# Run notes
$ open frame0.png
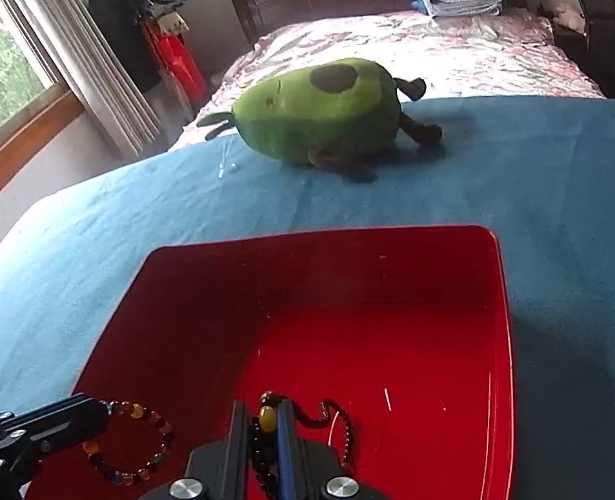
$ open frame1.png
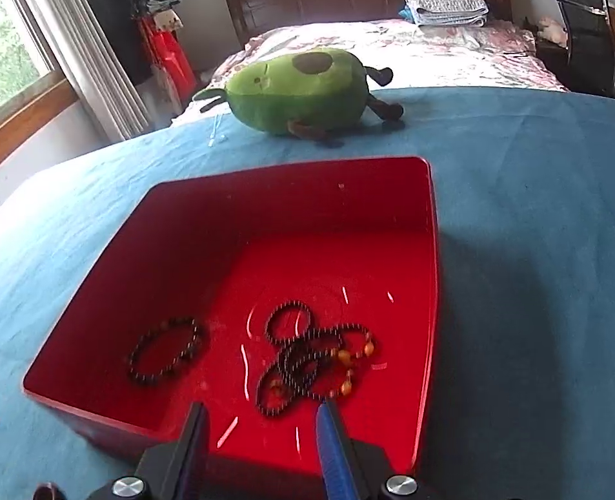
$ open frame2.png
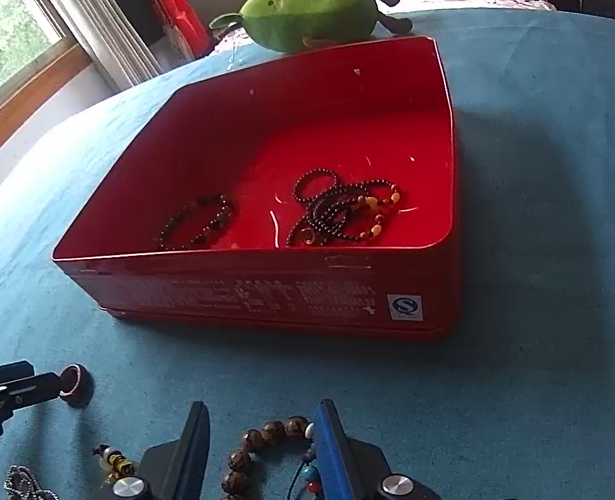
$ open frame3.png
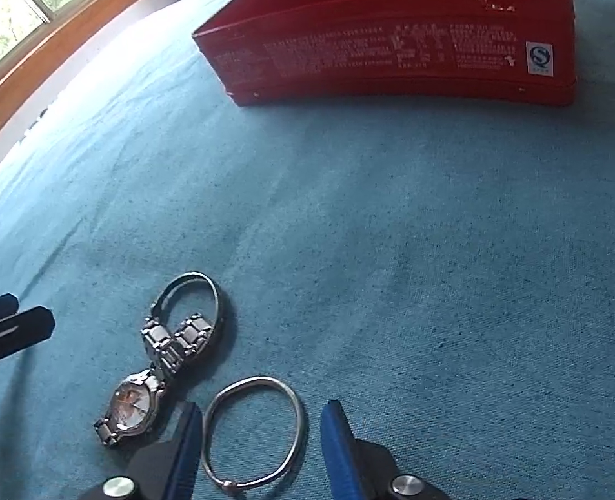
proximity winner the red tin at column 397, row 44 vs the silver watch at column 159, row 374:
silver watch
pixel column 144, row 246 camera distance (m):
0.233
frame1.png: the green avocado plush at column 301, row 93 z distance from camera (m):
0.449
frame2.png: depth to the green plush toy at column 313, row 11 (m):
0.436
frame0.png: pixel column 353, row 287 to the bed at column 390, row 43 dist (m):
1.849
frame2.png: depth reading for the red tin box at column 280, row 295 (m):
0.187
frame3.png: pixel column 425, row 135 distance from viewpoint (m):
0.201
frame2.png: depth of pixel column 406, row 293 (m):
0.162
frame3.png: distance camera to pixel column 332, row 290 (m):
0.167
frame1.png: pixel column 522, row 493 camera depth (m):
0.159
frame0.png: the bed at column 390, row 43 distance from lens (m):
1.743
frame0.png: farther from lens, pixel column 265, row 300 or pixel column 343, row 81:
pixel column 343, row 81
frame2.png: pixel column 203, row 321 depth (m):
0.228
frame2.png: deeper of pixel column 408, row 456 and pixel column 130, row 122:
pixel column 130, row 122
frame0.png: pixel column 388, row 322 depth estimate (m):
0.264
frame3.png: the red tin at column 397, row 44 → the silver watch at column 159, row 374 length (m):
0.214
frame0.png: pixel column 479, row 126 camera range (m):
0.408
